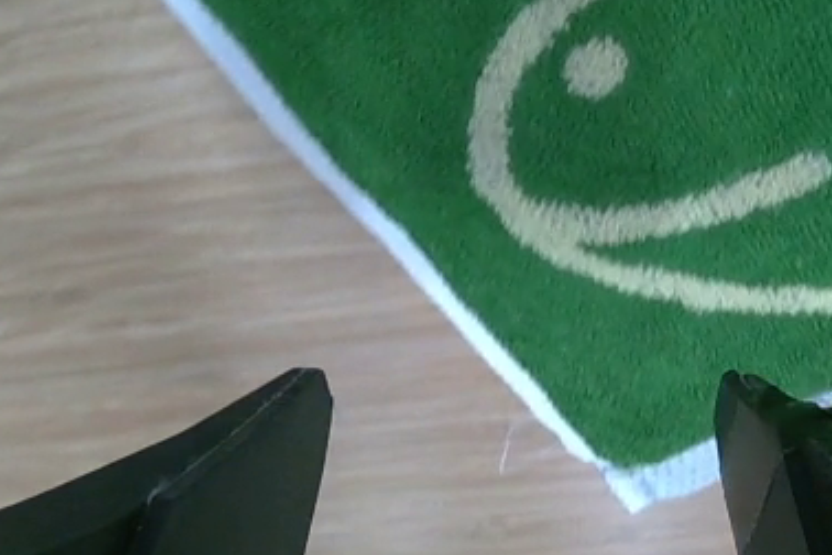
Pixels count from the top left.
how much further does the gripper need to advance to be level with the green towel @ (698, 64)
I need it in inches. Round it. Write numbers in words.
two inches
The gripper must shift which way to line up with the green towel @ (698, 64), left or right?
right
